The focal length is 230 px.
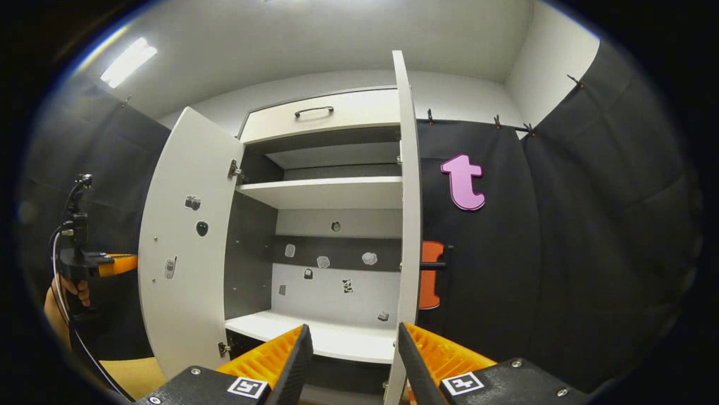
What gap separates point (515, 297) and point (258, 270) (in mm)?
1004

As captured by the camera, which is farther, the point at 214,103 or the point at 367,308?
the point at 214,103

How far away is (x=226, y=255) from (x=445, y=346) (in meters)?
0.653

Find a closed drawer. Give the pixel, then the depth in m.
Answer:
[322,115], 0.610 m

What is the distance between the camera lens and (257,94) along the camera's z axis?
7.227 feet

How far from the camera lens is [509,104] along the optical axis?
1613mm

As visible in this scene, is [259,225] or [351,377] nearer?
[351,377]

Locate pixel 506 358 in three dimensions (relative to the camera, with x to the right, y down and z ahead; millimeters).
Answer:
(624, 700, 547)

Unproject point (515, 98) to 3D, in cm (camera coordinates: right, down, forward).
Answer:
(152.3, -120.6, 158.0)

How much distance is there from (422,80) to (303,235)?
2.074m

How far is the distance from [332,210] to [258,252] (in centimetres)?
32.5

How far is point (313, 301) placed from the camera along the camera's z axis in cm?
72.4

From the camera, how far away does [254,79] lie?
221.4 cm

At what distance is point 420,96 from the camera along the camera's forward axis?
1.815 metres

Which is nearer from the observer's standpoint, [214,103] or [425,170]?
[425,170]

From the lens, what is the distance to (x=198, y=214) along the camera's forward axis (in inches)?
18.75

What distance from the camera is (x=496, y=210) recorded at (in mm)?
837

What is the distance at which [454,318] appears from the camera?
0.720 m
